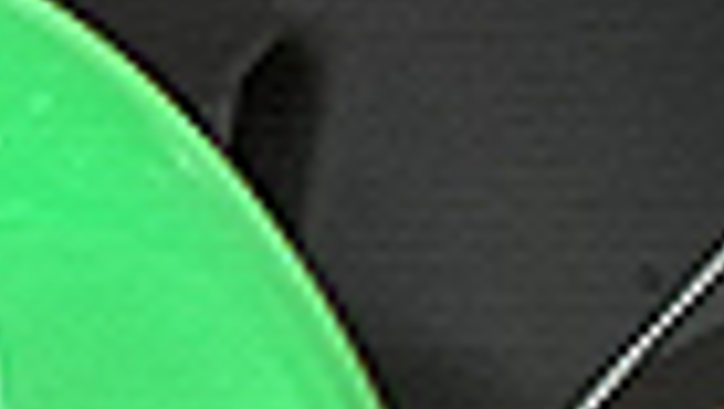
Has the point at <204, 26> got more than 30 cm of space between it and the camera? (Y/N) Y
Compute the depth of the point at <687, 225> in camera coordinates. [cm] 38.5 cm
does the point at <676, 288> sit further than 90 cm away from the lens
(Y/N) N
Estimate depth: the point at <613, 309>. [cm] 37.9 cm
